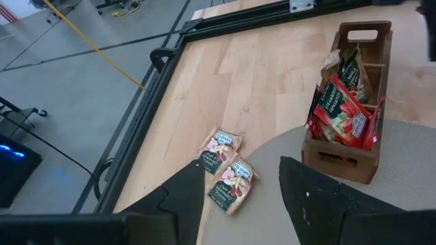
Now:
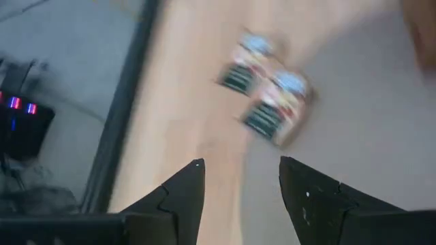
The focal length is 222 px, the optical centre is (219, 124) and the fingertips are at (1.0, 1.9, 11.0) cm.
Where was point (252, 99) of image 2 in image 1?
[216, 178]
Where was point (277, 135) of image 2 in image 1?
[229, 208]
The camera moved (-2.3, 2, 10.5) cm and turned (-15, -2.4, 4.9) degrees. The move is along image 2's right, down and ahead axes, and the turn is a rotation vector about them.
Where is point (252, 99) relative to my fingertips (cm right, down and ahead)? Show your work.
Match in image 1: (216, 178)
Lens distortion: small
Corrected for the turn = (216, 178) rotated by (15, 2.4, -4.9) degrees = (227, 119)
Disparity in x = 227 - 252 = -25 px
Pixels from centre = 227 - 219 = 8 px
Depth = (focal length * move right - pixels from centre * move ahead) / disparity = (222 * (-2.3) - 8 * 10.5) / (-25) = (-510.6 - 84) / (-25) = -594.6 / (-25) = 23.8 cm
Right of the camera = (x - centre x) * depth / focal length = (252 - 219) * 23.8 / 222 = 3.5 cm
Down from the camera = (y - centre y) * depth / focal length = (99 - 124) * 23.8 / 222 = -2.7 cm
From the fingertips = (right, down, depth) - fingertips = (3.5, -2.7, 23.8) - (1.0, 1.9, 11.0) = (2.5, -4.6, 12.8) cm
Would the fingertips close on that exact spot? no
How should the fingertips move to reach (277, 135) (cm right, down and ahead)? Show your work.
Match in image 1: (229, 208)
Lens distortion: small
Corrected for the turn = (229, 208) rotated by (15, 2.4, -4.9) degrees = (242, 145)
Disparity in x = 242 - 277 = -35 px
Pixels from centre = 242 - 219 = 23 px
Depth = (focal length * move right - pixels from centre * move ahead) / disparity = (222 * (-2.3) - 23 * 10.5) / (-35) = (-510.6 - 241.5) / (-35) = -752.1 / (-35) = 21.5 cm
Right of the camera = (x - centre x) * depth / focal length = (277 - 219) * 21.5 / 222 = 5.6 cm
Down from the camera = (y - centre y) * depth / focal length = (135 - 124) * 21.5 / 222 = 1.1 cm
From the fingertips = (right, down, depth) - fingertips = (5.6, 1.1, 21.5) - (1.0, 1.9, 11.0) = (4.6, -0.8, 10.5) cm
Would the fingertips close on that exact spot? no
